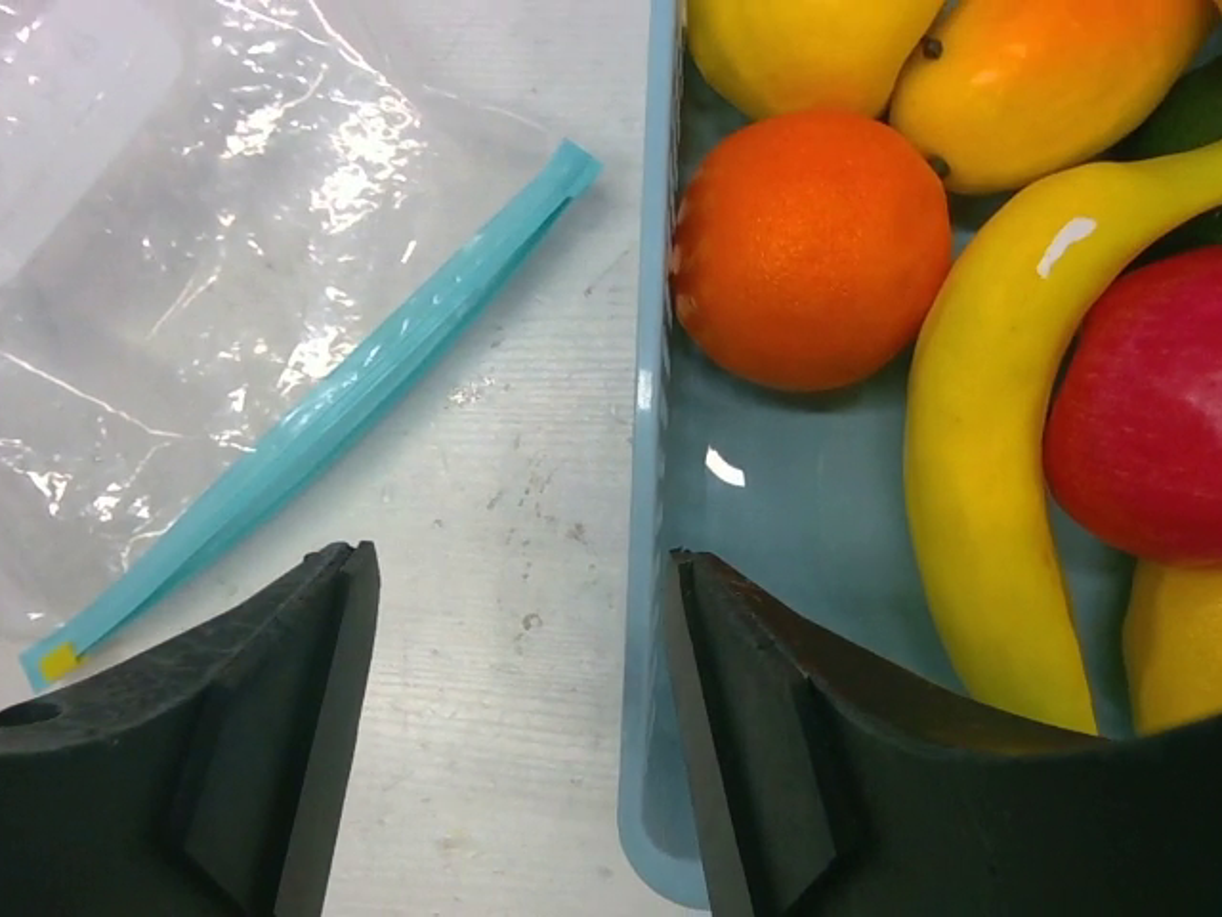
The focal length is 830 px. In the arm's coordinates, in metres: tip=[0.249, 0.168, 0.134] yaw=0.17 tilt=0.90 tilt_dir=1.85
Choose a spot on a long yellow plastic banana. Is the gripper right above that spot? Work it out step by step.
Long yellow plastic banana: at (1064, 237)
Spot straight below the gripper: (578, 520)
Offset right in the picture ≈ 0.119 m
Offset up in the picture ≈ 0.070 m
Picture right, in the arm's axes = (cos(yaw), sin(yaw)) = (cos(0.17), sin(0.17)) = (0.986, 0.169)
Picture up, in the arm's axes = (-sin(yaw), cos(yaw)) = (-0.169, 0.986)
Move = offset right × picture right + offset up × picture up = 0.119 × (0.986, 0.169) + 0.070 × (-0.169, 0.986) = (0.106, 0.089) m
New position = tip + move = (0.249, 0.168) + (0.106, 0.089) = (0.355, 0.257) m
Distance to move = √(0.106² + 0.089²) = 0.138 m
Lined up (within 0.02 m)? 0.138 ≥ 0.02, so no
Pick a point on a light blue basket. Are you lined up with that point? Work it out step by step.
Light blue basket: at (766, 469)
Spot straight below the gripper: (578, 520)
Offset right in the picture ≈ 0.062 m
Offset up in the picture ≈ 0.018 m
Picture right, in the arm's axes = (cos(yaw), sin(yaw)) = (cos(0.17), sin(0.17)) = (0.986, 0.169)
Picture up, in the arm's axes = (-sin(yaw), cos(yaw)) = (-0.169, 0.986)
Move = offset right × picture right + offset up × picture up = 0.062 × (0.986, 0.169) + 0.018 × (-0.169, 0.986) = (0.058, 0.028) m
New position = tip + move = (0.249, 0.168) + (0.058, 0.028) = (0.307, 0.196) m
Distance to move = √(0.058² + 0.028²) = 0.064 m
Lined up (within 0.02 m)? 0.064 ≥ 0.02, so no
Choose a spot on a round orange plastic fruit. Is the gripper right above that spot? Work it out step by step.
Round orange plastic fruit: at (810, 224)
Spot straight below the gripper: (578, 520)
Offset right in the picture ≈ 0.063 m
Offset up in the picture ≈ 0.076 m
Picture right, in the arm's axes = (cos(yaw), sin(yaw)) = (cos(0.17), sin(0.17)) = (0.986, 0.169)
Picture up, in the arm's axes = (-sin(yaw), cos(yaw)) = (-0.169, 0.986)
Move = offset right × picture right + offset up × picture up = 0.063 × (0.986, 0.169) + 0.076 × (-0.169, 0.986) = (0.049, 0.086) m
New position = tip + move = (0.249, 0.168) + (0.049, 0.086) = (0.298, 0.254) m
Distance to move = √(0.049² + 0.086²) = 0.099 m
Lined up (within 0.02 m)? 0.099 ≥ 0.02, so no
